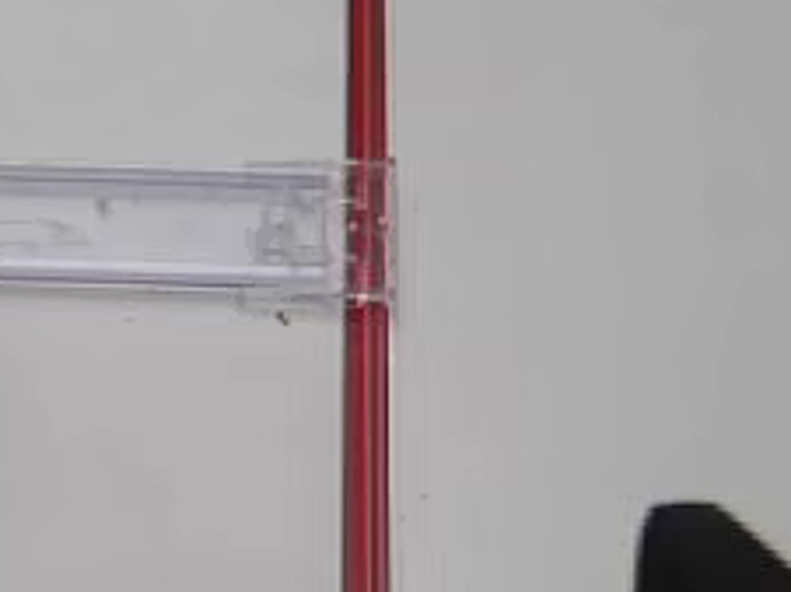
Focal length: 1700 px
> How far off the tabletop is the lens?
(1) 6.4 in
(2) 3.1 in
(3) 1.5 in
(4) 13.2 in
4
